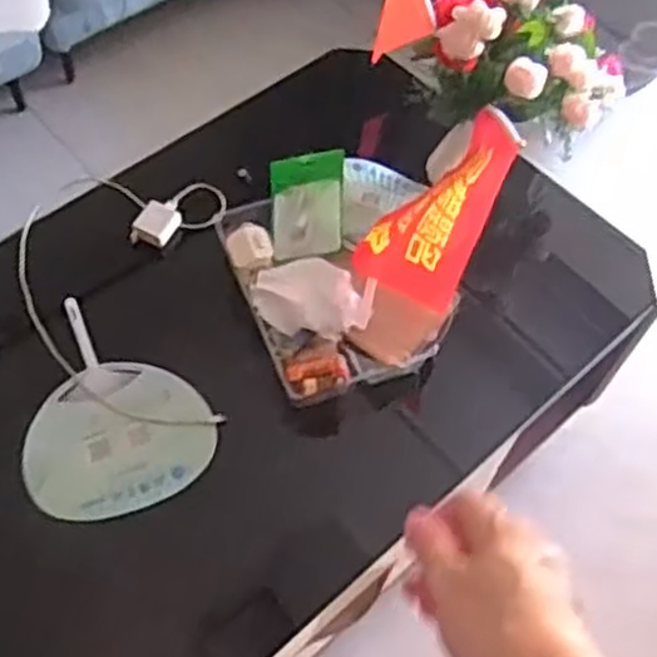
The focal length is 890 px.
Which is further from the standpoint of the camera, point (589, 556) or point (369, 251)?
point (589, 556)

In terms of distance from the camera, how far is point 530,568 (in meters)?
0.413

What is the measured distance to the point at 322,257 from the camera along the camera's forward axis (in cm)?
119.6

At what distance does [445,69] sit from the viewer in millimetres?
1195

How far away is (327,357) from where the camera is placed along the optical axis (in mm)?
1113

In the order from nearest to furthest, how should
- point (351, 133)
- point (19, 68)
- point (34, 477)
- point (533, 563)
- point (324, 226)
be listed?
point (533, 563) → point (34, 477) → point (324, 226) → point (351, 133) → point (19, 68)

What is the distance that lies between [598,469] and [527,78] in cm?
118.8

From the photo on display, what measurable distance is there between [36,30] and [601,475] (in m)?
1.521

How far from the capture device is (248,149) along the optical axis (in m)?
1.332

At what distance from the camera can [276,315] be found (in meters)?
1.168

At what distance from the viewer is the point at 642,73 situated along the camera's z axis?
176.8 cm

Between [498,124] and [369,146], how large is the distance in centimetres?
56.6

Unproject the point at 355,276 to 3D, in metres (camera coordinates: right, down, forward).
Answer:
(0.036, -0.070, 1.194)

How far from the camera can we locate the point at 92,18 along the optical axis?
5.734 feet

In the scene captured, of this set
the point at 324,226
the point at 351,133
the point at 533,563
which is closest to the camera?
the point at 533,563

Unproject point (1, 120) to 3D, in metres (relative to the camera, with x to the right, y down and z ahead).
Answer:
(-0.695, -0.441, 1.846)

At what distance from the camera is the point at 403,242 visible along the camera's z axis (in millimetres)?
1135

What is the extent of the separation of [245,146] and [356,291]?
1.021 feet

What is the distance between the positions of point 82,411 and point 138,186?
370 mm

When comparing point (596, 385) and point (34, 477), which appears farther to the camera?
point (596, 385)

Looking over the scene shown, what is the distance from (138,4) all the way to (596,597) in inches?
60.11

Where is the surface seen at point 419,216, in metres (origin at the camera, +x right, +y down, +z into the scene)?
(0.112, -0.138, 1.093)

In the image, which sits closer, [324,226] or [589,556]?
[324,226]
